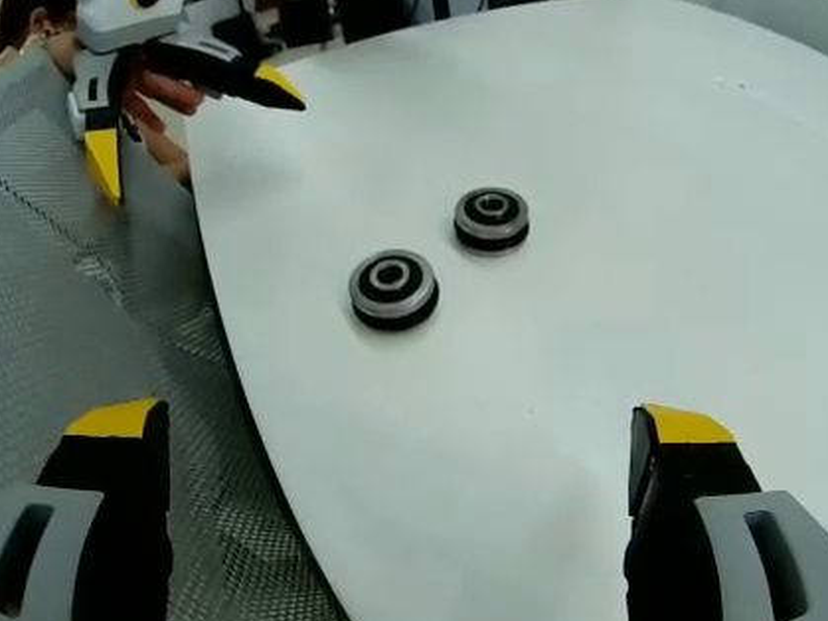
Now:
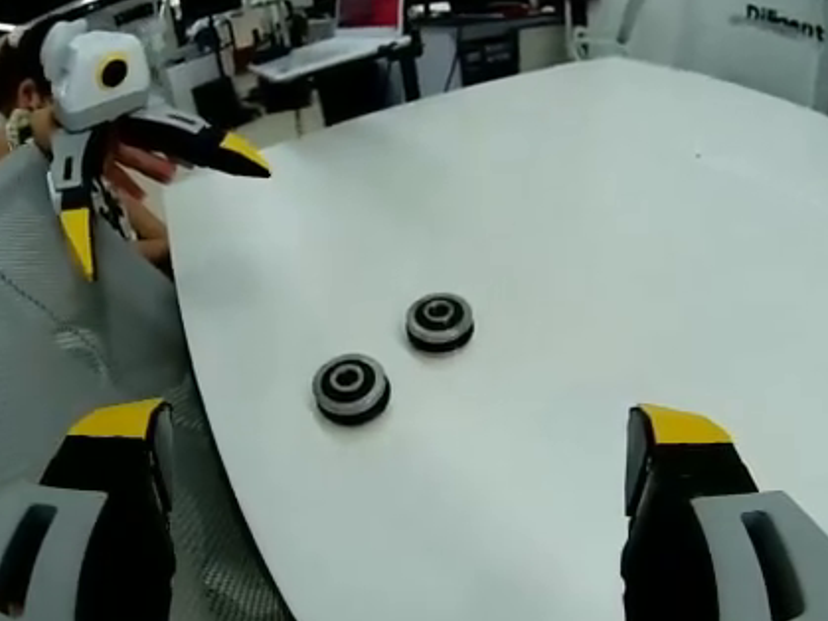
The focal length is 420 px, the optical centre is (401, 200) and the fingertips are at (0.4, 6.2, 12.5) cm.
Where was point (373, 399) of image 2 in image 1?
[419, 299]
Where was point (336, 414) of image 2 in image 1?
[376, 317]
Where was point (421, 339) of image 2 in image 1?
[472, 234]
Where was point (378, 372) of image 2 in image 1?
[425, 269]
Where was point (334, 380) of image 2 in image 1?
[375, 278]
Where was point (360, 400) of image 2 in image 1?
[404, 301]
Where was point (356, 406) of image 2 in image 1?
[400, 307]
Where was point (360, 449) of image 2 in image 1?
[402, 358]
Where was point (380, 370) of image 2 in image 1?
[427, 267]
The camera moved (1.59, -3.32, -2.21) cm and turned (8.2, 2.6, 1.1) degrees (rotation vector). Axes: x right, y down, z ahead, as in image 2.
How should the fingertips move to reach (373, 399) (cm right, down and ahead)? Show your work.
Same point in image 1: (419, 299)
Lens distortion: too large to triangulate
Depth ≈ 20.8 cm
Right of the camera ≈ -1.5 cm
Down from the camera ≈ 10.7 cm
From the fingertips = (right, down, depth) − fingertips = (-1.5, 10.7, 20.8) − (0.4, 6.2, 12.5) = (-1.9, 4.5, 8.3) cm
Between the fingers? no
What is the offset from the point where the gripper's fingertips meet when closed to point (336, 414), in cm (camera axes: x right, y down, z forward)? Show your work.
Same point in image 1: (376, 317)
Lens distortion: too large to triangulate
Depth ≈ 20.6 cm
Right of the camera ≈ -3.5 cm
Down from the camera ≈ 11.7 cm
From the fingertips = (right, down, depth) − fingertips = (-3.5, 11.7, 20.6) − (0.4, 6.2, 12.5) = (-3.9, 5.5, 8.1) cm
Between the fingers? no
